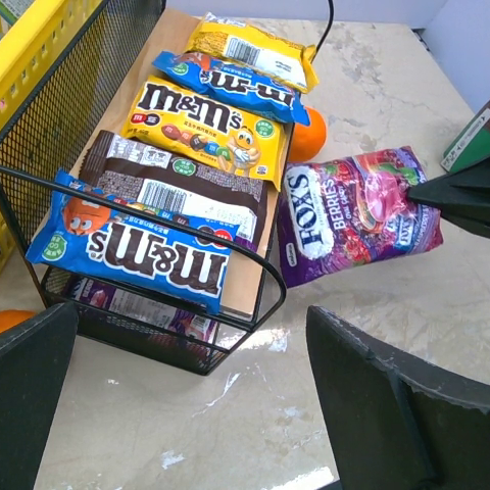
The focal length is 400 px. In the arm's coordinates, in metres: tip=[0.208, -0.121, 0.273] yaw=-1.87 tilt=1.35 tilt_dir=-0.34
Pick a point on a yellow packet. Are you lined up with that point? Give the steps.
Yellow packet: pixel (231, 40)
Spot straight below the gripper: (139, 407)
Error right in the picture ≈ 0.042 m
Error up in the picture ≈ 0.280 m
Picture right, in the arm's axes = (cos(yaw), sin(yaw)) = (cos(-1.87), sin(-1.87)) = (-0.295, -0.956)
Picture up, in the arm's axes = (-sin(yaw), cos(yaw)) = (0.956, -0.295)
Move = error right × picture right + error up × picture up = 0.042 × (-0.295, -0.956) + 0.280 × (0.956, -0.295) = (0.255, -0.123) m
New position = tip + move = (0.208, -0.121) + (0.255, -0.123) = (0.463, -0.244) m
Distance to move = √(0.255² + (-0.123)²) = 0.283 m
Lined up (within 0.02 m)? 0.283 ≥ 0.02, so no
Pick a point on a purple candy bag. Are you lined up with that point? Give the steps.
Purple candy bag: pixel (346, 216)
Spot straight below the gripper: (139, 407)
Error right in the picture ≈ 0.167 m
Error up in the picture ≈ 0.153 m
Picture right, in the arm's axes = (cos(yaw), sin(yaw)) = (cos(-1.87), sin(-1.87)) = (-0.295, -0.956)
Picture up, in the arm's axes = (-sin(yaw), cos(yaw)) = (0.956, -0.295)
Move = error right × picture right + error up × picture up = 0.167 × (-0.295, -0.956) + 0.153 × (0.956, -0.295) = (0.097, -0.205) m
New position = tip + move = (0.208, -0.121) + (0.097, -0.205) = (0.305, -0.326) m
Distance to move = √(0.097² + (-0.205)²) = 0.227 m
Lined up (within 0.02 m)? 0.227 ≥ 0.02, so no
